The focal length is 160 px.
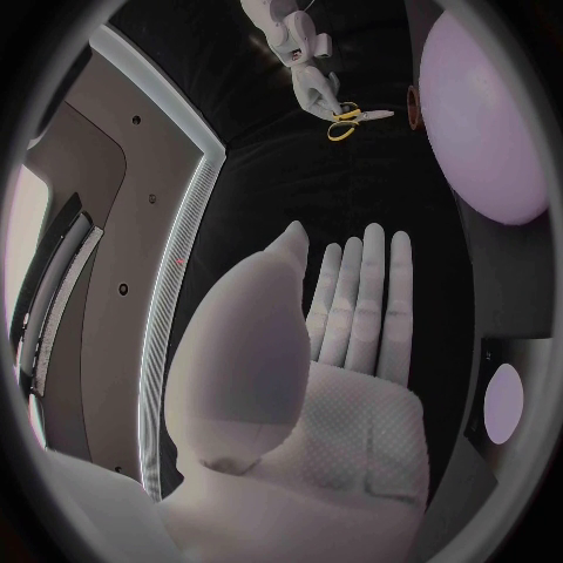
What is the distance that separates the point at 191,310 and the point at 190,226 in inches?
22.83

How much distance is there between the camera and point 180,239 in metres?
1.131

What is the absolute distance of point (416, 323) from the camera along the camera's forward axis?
1.442ft

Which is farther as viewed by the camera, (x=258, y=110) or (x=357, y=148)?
(x=258, y=110)

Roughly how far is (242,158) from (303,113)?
611mm

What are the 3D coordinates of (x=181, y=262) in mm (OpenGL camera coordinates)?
(-834, 126, -1154)

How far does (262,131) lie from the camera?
1.189m

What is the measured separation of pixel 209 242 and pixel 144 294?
60.2cm

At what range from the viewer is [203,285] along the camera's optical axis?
3.383 feet

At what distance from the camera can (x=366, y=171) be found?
669 millimetres

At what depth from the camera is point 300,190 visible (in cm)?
83.4

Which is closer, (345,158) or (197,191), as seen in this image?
(345,158)

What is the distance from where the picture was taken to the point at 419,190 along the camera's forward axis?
518mm

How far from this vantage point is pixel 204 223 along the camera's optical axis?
48.64 inches

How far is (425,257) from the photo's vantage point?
0.468 metres

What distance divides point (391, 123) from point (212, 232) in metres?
1.351

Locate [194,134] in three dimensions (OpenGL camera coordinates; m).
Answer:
(-0.786, 1.043, -1.063)

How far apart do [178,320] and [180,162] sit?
3.455 ft

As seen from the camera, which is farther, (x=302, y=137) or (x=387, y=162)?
(x=302, y=137)

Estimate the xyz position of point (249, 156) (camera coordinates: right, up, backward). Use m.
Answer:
(-0.290, 0.861, -1.205)

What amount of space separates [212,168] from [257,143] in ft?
1.548
